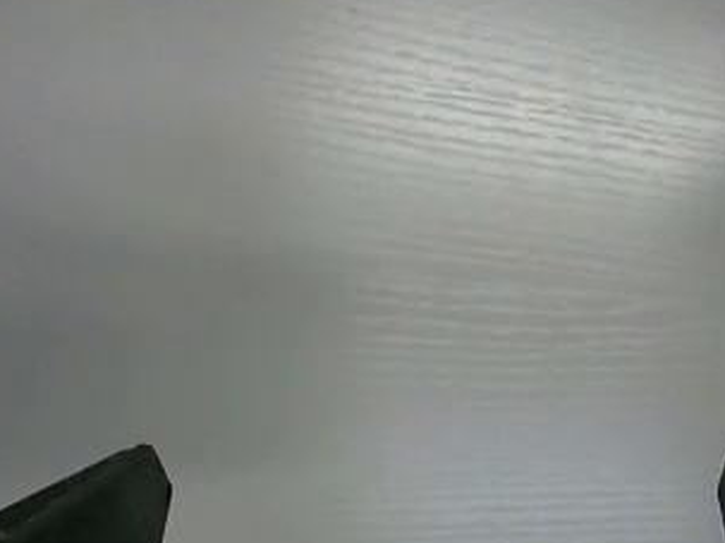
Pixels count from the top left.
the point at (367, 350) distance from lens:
0.285 m.
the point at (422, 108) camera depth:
0.274 m.
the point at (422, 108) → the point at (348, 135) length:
0.023 m.
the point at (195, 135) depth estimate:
0.264 m.
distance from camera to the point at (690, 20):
0.284 m.
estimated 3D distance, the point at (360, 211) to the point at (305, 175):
0.019 m.
